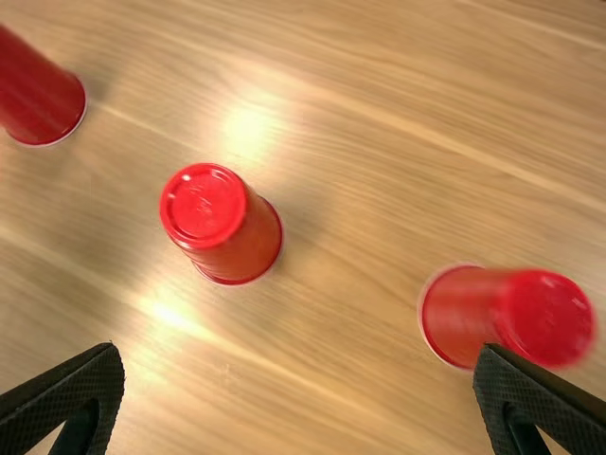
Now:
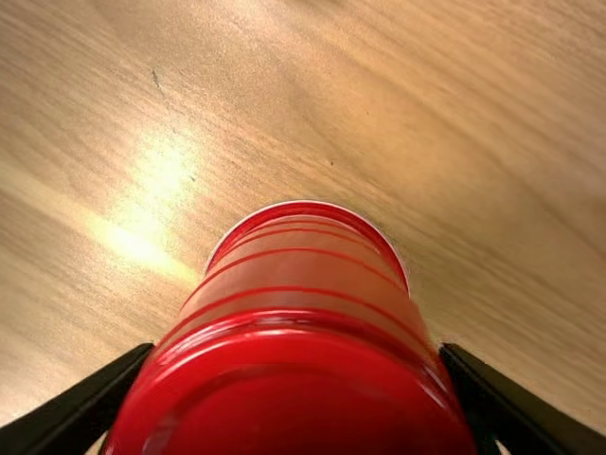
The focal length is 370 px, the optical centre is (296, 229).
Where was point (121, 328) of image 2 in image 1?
[175, 369]
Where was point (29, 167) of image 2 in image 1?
[133, 287]
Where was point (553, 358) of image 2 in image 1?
[400, 364]
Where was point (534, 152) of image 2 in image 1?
[371, 262]
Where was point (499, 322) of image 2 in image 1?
[370, 347]
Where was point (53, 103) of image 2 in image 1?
[148, 256]
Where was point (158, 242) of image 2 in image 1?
[197, 320]
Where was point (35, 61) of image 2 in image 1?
[141, 238]
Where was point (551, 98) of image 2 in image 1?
[374, 239]
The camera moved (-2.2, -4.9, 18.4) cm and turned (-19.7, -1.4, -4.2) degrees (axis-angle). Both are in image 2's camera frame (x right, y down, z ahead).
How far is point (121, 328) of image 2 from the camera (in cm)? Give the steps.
In image 1: (175, 369)
Lens distortion: small
Corrected for the turn = (175, 369) rotated by (19.7, 1.4, 4.2) degrees = (187, 227)
Parallax in y = 227 - 328 = -101 px
Pixels from centre = 227 - 229 = -2 px
Depth = (focal length * move down - pixels from centre * move ahead) / parallax = (370 * (-4.9) - (-2) * 18.4) / (-101) = (-1813 - (-36.8)) / (-101) = -1776.2 / (-101) = 17.6 cm
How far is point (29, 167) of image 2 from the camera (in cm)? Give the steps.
In image 1: (133, 287)
Lens distortion: small
Corrected for the turn = (133, 287) rotated by (19.7, 1.4, 4.2) degrees = (143, 147)
Parallax in x = 143 - 29 = 114 px
Pixels from centre = 143 - 296 = -153 px
Depth = (focal length * move right - pixels from centre * move ahead) / parallax = (370 * (-2.2) - (-153) * 18.4) / 114 = (-814 - (-2815.2)) / 114 = 2001.2 / 114 = 17.6 cm
